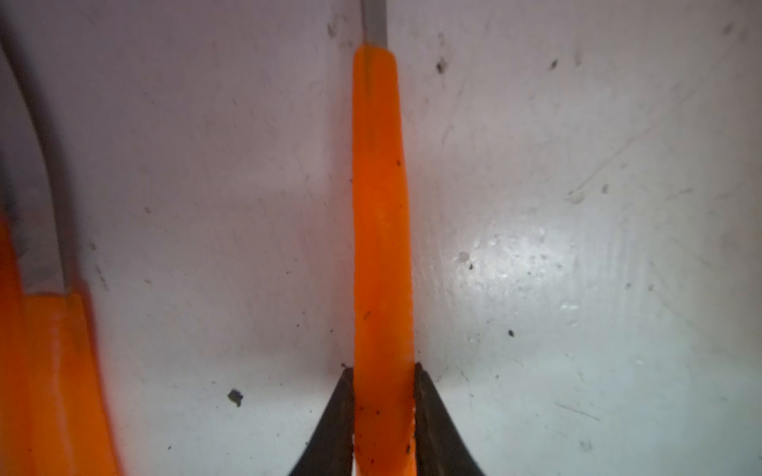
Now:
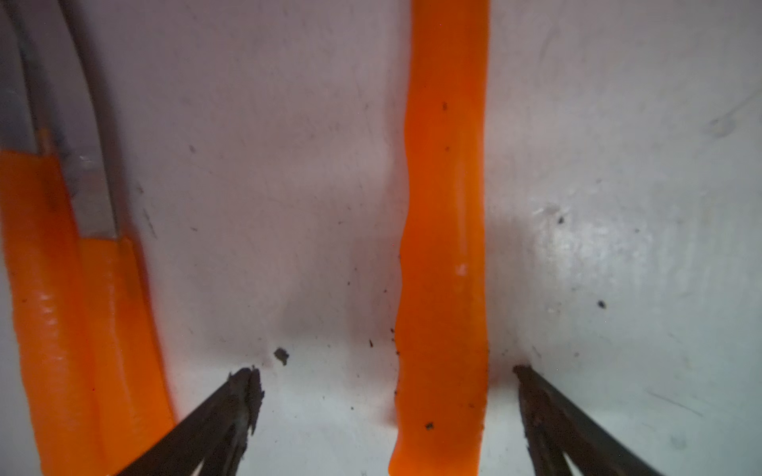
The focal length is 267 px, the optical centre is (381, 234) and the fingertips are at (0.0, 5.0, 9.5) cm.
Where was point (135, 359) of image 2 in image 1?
[79, 414]
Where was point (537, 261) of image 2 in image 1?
[457, 299]
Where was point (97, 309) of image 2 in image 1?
[38, 367]
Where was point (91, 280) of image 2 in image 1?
[34, 337]
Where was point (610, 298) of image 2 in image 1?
[517, 327]
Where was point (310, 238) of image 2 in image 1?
[261, 287]
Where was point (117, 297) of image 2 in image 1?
[63, 352]
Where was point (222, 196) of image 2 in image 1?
[176, 251]
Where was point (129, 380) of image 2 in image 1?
[72, 437]
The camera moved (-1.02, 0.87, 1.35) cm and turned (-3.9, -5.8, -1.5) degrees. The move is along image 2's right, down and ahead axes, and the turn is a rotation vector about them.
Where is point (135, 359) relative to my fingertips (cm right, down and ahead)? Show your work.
Same point in image 1: (79, 414)
Lens distortion: small
With the camera's turn undone = (79, 414) rotated by (3.9, 5.8, 1.5) degrees = (140, 367)
Parallax in y = 367 − 359 = 8 px, too small to triangulate
Depth ≈ 10.3 cm
Right of the camera ≈ -9.6 cm
Down from the camera ≈ 4.5 cm
Offset = (right, down, depth) − fingertips = (-9.6, 4.5, 10.3) − (0.0, 5.0, 9.5) = (-9.6, -0.5, 0.8) cm
Between the fingers? no
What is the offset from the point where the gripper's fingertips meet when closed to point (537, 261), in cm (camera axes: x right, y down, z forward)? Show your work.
Same point in image 1: (457, 299)
Lens distortion: small
With the camera's turn undone = (457, 299) rotated by (3.9, 5.8, 1.5) degrees = (484, 284)
Parallax in x = 484 − 537 = -53 px
Pixels from centre = 484 − 381 = 103 px
Depth = (focal length × move right − pixels from centre × move ahead) / parallax = (267 × (-1.02) − 103 × 1.35) / (-53) = (-272.34 − 139.05) / (-53) = -411.39 / (-53) = 7.8 cm
Right of the camera = (x − centre x) × depth / focal length = (537 − 381) × 7.8 / 267 = 4.6 cm
Down from the camera = (y − centre y) × depth / focal length = (261 − 234) × 7.8 / 267 = 0.8 cm
Offset = (right, down, depth) − fingertips = (4.6, 0.8, 7.8) − (0.0, 5.0, 9.5) = (4.6, -4.2, -1.7) cm
Between the fingers? no
